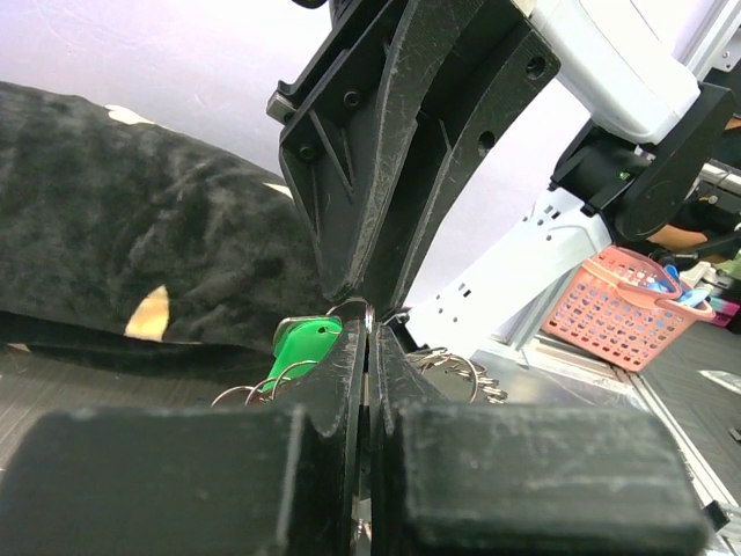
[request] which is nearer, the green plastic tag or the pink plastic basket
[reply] The green plastic tag.
